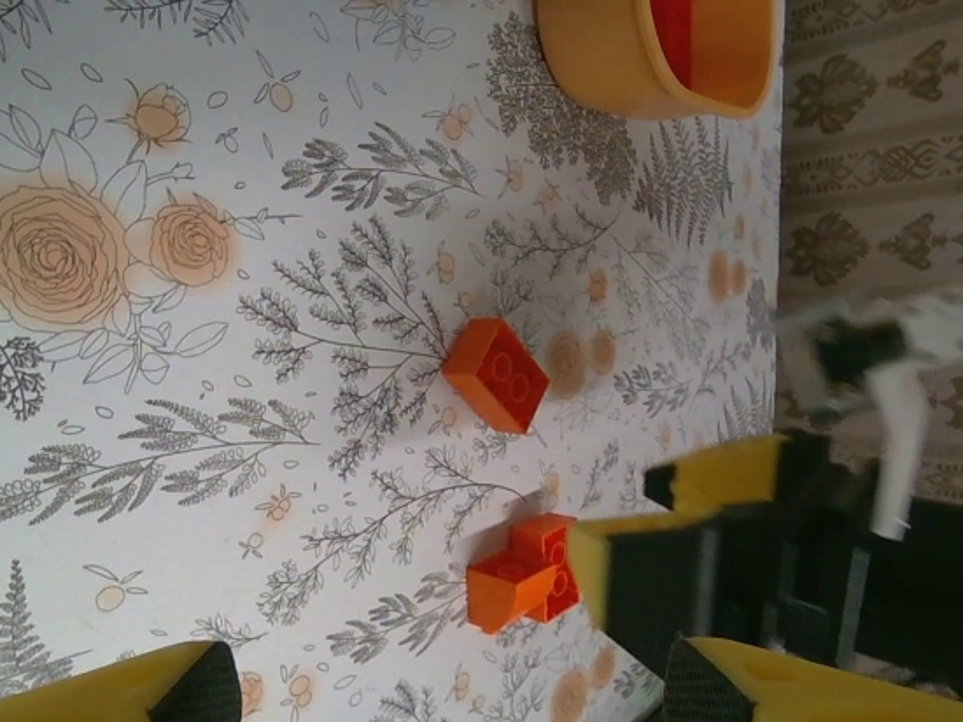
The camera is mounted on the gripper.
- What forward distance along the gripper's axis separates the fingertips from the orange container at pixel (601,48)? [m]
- 0.289 m
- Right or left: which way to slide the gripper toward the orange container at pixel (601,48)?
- right
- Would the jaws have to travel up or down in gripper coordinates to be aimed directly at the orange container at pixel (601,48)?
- up
